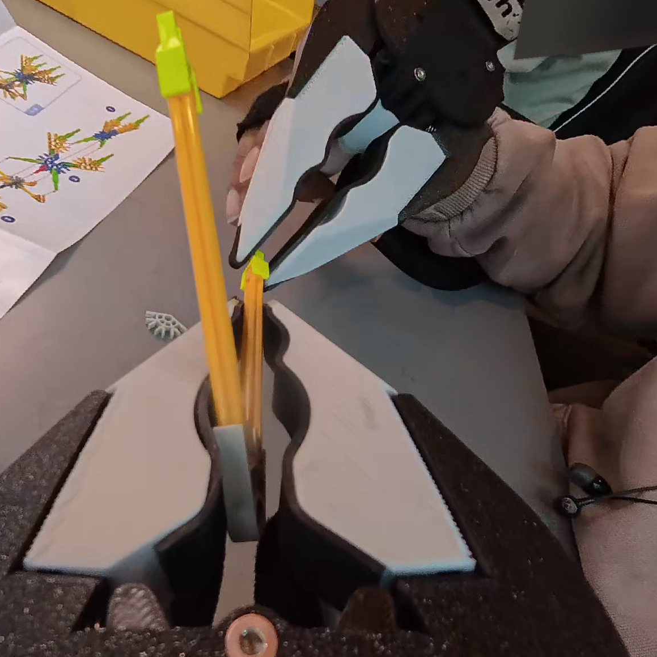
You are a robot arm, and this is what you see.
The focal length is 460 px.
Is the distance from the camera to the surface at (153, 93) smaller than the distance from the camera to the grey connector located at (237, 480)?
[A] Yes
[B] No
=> [B] No
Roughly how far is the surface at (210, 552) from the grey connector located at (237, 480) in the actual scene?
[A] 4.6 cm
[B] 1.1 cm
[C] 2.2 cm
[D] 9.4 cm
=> [C] 2.2 cm
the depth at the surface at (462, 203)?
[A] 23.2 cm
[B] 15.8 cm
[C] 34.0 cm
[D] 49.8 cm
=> [C] 34.0 cm
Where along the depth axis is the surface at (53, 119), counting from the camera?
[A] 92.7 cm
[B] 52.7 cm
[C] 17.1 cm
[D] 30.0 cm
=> [D] 30.0 cm
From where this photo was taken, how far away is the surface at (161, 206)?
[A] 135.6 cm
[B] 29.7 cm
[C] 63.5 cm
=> [B] 29.7 cm
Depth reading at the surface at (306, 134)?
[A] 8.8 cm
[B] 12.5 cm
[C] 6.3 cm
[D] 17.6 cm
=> [D] 17.6 cm
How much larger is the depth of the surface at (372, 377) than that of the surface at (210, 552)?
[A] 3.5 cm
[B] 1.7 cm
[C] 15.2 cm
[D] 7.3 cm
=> [A] 3.5 cm
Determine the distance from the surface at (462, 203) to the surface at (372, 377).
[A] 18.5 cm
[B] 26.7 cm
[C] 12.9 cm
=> [B] 26.7 cm
